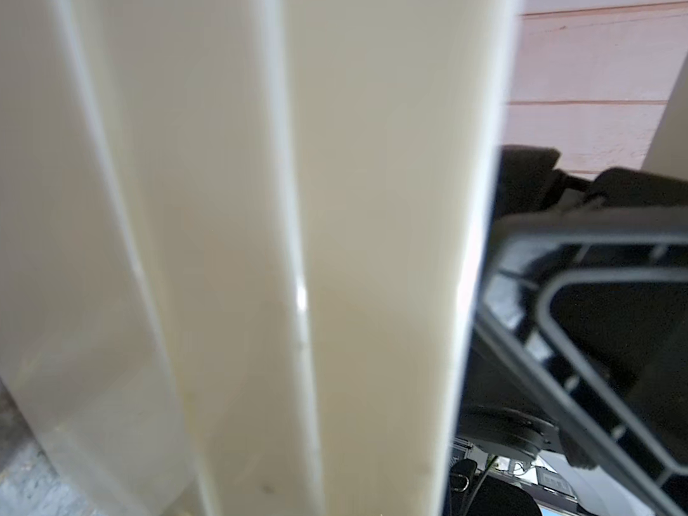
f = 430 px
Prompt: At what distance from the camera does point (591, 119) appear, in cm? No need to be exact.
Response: Approximately 48 cm

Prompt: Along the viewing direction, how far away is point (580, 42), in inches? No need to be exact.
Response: Approximately 18 in

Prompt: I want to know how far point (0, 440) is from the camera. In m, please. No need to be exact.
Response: Approximately 0.09 m

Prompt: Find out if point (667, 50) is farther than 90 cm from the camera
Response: No

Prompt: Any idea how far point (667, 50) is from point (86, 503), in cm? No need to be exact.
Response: Approximately 53 cm

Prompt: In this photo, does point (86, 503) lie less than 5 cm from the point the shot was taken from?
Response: No

